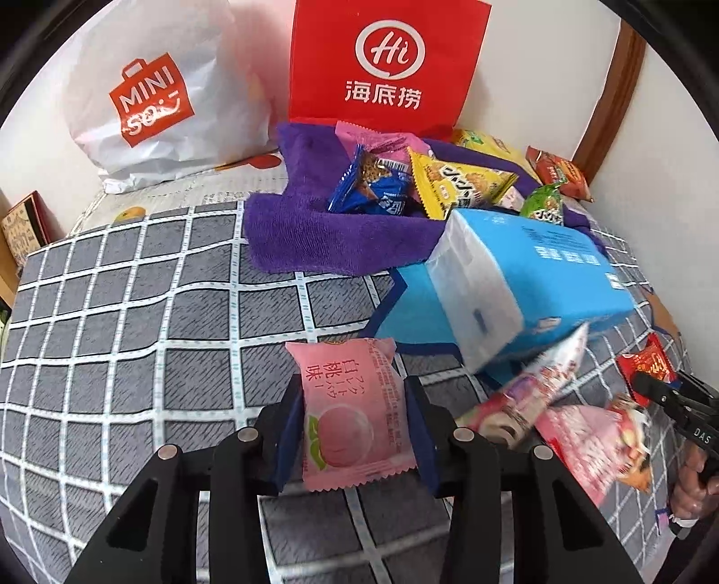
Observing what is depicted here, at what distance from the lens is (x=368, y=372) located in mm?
113

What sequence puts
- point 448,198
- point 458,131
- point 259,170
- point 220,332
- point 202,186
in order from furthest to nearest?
point 458,131 → point 259,170 → point 202,186 → point 448,198 → point 220,332

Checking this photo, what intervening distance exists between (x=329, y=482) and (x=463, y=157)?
39.2 centimetres

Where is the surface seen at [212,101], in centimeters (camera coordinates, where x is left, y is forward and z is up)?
(14.6, 19.4, 21.7)

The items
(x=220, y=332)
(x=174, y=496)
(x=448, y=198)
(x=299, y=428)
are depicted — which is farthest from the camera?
(x=448, y=198)

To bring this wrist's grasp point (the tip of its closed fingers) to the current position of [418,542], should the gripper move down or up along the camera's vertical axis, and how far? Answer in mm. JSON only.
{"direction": "down", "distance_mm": 65}

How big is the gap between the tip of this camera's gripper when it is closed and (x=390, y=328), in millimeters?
42

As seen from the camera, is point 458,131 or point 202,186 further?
point 458,131

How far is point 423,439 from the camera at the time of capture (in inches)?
3.09

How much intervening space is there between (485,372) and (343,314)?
0.296 feet

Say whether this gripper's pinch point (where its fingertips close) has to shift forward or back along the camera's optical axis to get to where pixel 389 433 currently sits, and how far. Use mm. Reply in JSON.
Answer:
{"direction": "back", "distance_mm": 29}

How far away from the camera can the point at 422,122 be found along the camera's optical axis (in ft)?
0.961

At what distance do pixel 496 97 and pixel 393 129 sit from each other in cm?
27.3

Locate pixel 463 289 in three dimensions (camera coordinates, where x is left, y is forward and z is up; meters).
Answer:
(-0.062, 0.149, 0.013)

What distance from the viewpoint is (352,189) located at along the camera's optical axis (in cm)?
17.1

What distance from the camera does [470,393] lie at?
0.139 meters

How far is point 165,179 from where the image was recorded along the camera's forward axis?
0.809 ft

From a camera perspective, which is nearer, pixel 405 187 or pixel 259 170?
pixel 405 187

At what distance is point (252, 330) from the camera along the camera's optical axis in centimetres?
14.5

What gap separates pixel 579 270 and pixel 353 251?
0.147 m

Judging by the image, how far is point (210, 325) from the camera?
0.140 m

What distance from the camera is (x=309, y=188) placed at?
17.7 cm

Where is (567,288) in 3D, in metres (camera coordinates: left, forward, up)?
(-0.117, 0.119, 0.013)

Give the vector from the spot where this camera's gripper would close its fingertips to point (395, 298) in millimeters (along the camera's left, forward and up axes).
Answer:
(-26, 41, 43)

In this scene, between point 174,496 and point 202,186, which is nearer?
point 174,496

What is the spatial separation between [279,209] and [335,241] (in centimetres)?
3.8

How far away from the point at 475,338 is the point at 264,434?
115 mm
